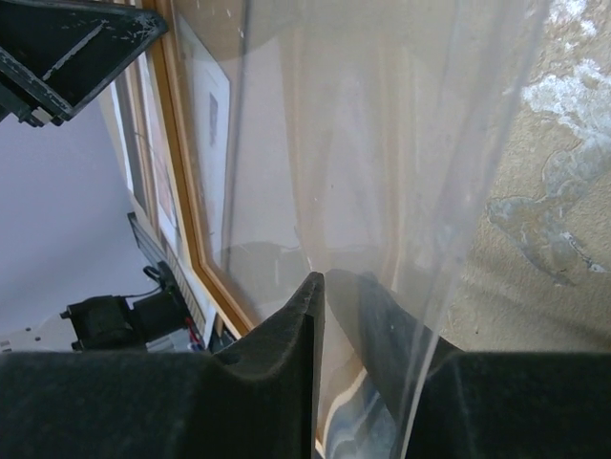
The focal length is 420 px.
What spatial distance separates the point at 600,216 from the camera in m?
0.099

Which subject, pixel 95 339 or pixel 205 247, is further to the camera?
pixel 95 339

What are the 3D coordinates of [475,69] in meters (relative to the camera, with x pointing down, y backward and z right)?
(-0.046, -0.115, 0.049)

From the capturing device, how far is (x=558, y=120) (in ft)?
0.332

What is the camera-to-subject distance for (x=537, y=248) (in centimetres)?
11.8

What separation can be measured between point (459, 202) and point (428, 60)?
47 mm

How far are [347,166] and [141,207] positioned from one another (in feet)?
1.784

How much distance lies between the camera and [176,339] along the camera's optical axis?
64.2 centimetres

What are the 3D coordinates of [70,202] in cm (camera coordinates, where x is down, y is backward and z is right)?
(-4.8, -77.9, -41.6)

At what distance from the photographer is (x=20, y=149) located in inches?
27.98

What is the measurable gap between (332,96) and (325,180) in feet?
0.137

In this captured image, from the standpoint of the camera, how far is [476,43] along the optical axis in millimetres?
113

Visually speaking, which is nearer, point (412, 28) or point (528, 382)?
point (528, 382)

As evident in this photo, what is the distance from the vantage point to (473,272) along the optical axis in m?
0.142

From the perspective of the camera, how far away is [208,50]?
10.35 inches

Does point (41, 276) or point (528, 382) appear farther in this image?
point (41, 276)

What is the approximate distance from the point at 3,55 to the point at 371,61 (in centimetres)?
21.2
